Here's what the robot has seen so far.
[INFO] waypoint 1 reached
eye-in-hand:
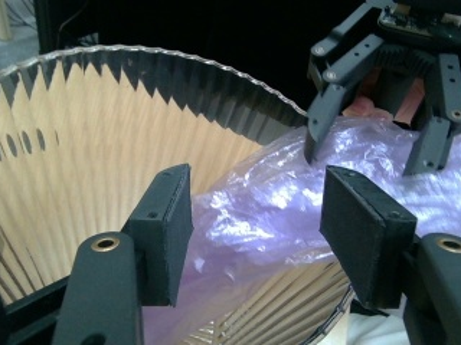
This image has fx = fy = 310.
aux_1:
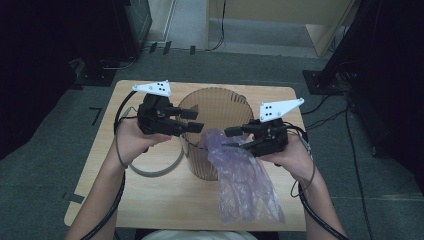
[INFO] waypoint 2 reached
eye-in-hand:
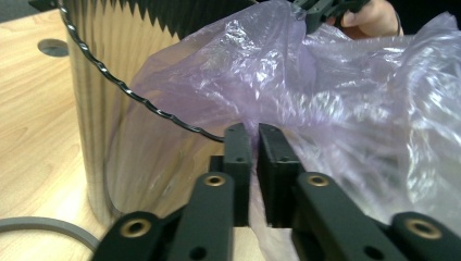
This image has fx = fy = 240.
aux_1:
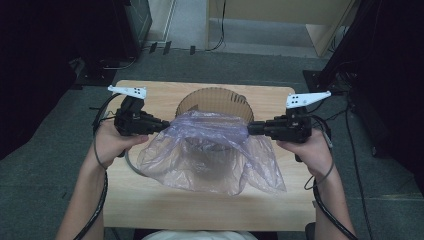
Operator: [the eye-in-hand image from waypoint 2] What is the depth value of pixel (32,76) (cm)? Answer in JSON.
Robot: {"answer_cm": 36.2}
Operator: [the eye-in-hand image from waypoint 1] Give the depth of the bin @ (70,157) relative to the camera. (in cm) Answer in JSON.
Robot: {"answer_cm": 21.7}
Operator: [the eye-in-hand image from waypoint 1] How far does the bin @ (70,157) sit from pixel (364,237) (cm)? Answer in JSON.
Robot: {"answer_cm": 20.4}
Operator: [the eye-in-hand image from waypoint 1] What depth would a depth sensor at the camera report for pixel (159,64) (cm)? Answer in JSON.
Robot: {"answer_cm": 22.5}
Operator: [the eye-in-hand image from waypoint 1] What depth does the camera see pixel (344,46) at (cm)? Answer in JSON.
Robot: {"answer_cm": 19.9}
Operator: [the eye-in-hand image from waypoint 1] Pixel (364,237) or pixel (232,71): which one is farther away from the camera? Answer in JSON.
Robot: {"answer": "pixel (232,71)"}
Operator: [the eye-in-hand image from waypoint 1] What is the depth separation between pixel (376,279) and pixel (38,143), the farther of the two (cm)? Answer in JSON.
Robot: {"answer_cm": 12.1}
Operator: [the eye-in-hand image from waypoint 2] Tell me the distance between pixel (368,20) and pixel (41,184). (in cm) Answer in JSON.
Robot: {"answer_cm": 42.6}
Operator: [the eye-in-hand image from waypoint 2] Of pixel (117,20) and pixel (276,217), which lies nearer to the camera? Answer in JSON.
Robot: {"answer": "pixel (276,217)"}
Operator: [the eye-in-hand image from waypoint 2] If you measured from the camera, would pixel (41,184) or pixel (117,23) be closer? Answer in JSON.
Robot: {"answer": "pixel (117,23)"}
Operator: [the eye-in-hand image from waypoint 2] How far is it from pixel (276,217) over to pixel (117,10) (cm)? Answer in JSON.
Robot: {"answer_cm": 21.1}
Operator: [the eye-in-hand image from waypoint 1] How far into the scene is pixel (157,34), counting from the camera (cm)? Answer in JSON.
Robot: {"answer_cm": 134.4}
